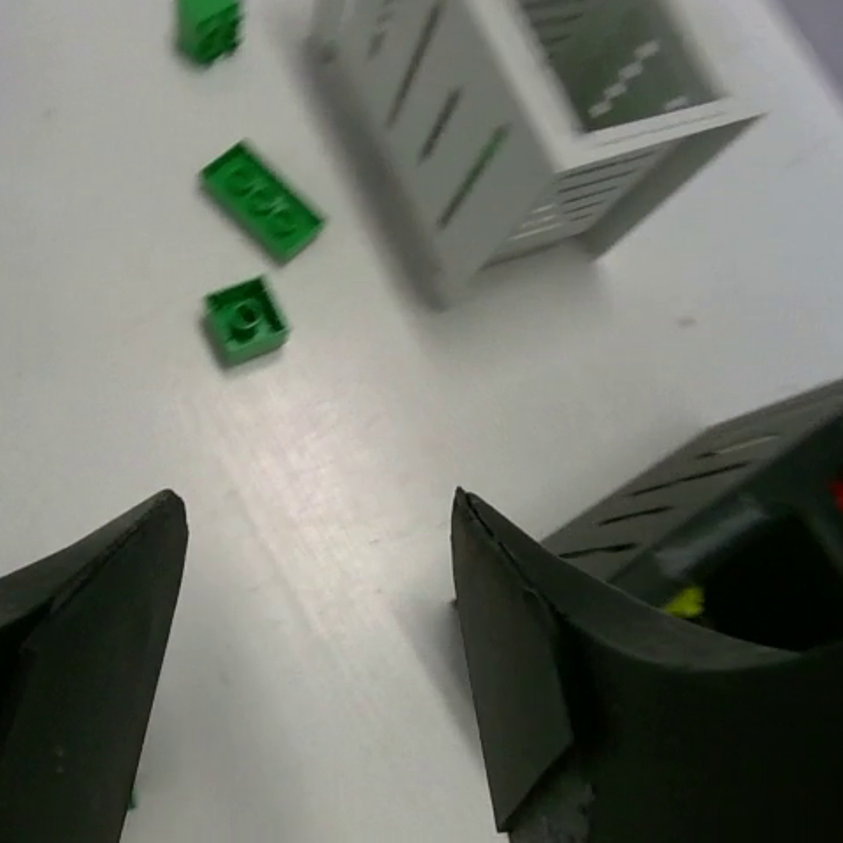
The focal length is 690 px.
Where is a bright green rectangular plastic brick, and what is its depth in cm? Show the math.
Position in the image: (237, 180)
Opposite edges: (218, 158), (305, 245)
Span in the image = √((305 - 218)² + (245 - 158)²) = 123 px
Physical span ≈ 6.6 cm
Distance = focal length · physical span / span in the image = 690 · 6.6 / 123 = 37.0 cm
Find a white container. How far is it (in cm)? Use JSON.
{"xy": [531, 123], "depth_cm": 26.0}
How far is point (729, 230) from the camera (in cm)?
43.2
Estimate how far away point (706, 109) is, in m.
0.275
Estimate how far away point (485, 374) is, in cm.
37.3
